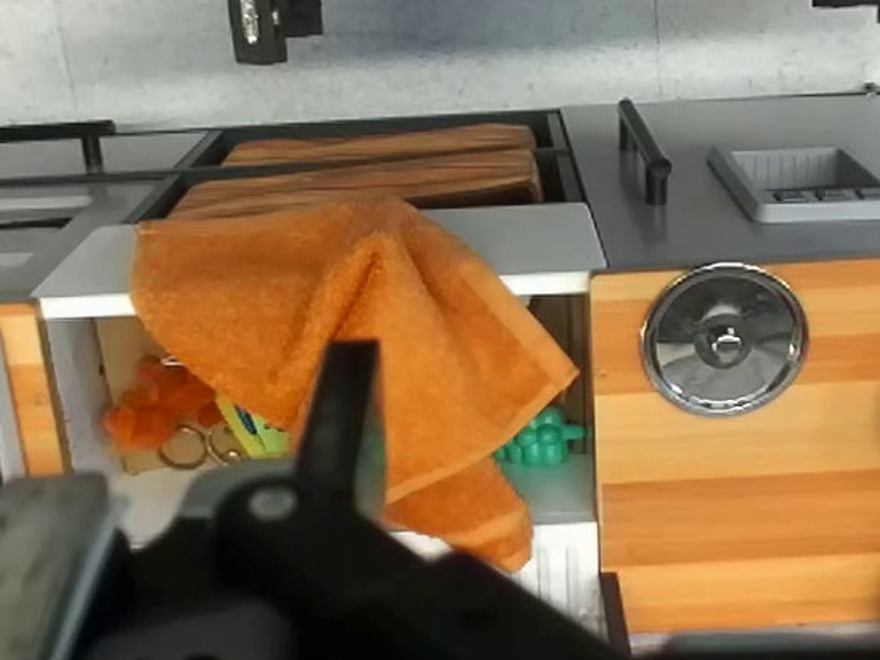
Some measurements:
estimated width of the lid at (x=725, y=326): 10.2 centimetres
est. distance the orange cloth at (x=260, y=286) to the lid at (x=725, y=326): 28.3 centimetres
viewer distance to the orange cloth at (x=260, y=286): 70.3 centimetres
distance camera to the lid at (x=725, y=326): 72.6 centimetres
